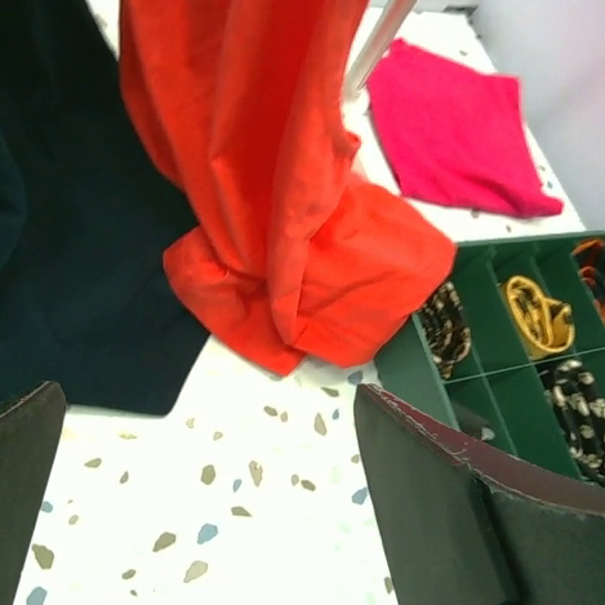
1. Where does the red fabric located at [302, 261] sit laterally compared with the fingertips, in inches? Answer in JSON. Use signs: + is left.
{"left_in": -2.3}
